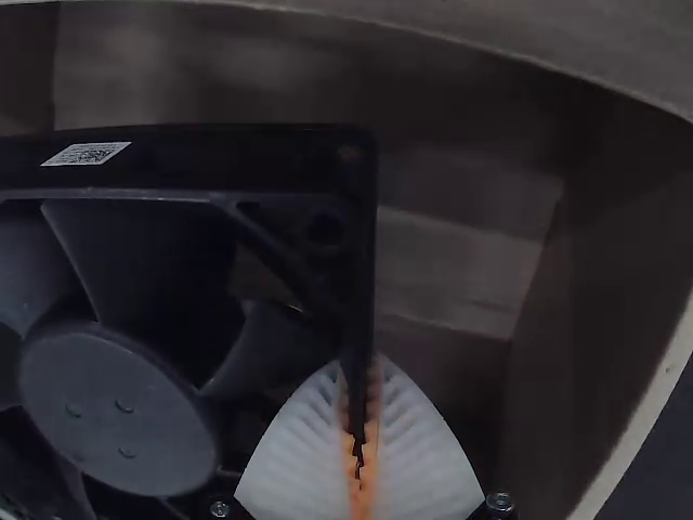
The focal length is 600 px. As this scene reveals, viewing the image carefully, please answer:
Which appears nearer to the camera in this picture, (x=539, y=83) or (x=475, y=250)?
(x=539, y=83)

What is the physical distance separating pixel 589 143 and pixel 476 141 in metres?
0.03

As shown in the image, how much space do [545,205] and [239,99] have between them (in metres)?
0.09

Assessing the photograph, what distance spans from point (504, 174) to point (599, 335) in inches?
2.51

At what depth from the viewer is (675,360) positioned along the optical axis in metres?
0.08

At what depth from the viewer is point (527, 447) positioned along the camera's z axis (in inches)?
5.36

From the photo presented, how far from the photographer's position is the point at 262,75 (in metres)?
0.16

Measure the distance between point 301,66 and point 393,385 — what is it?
89 millimetres

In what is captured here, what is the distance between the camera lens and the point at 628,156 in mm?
111

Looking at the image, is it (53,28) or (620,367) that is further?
(53,28)

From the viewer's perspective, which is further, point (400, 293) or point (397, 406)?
point (400, 293)

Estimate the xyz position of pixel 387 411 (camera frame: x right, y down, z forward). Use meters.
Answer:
(0.007, 0.029, 0.122)

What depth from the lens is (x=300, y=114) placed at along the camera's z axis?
16.1cm

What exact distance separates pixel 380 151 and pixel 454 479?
0.302 ft

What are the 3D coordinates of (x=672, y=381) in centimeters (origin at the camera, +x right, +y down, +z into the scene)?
(4.9, 1.7, 7.9)

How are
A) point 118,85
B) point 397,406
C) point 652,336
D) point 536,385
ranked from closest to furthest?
point 652,336 < point 397,406 < point 536,385 < point 118,85

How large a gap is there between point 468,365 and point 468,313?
18 millimetres

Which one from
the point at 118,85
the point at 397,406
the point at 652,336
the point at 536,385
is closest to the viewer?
the point at 652,336

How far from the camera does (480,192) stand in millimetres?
162

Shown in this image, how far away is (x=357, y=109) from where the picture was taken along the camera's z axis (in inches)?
6.22

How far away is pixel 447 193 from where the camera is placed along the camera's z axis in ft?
0.54

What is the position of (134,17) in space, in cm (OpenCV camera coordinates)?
(-6.8, -7.9, 15.6)

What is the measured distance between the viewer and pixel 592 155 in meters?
0.14
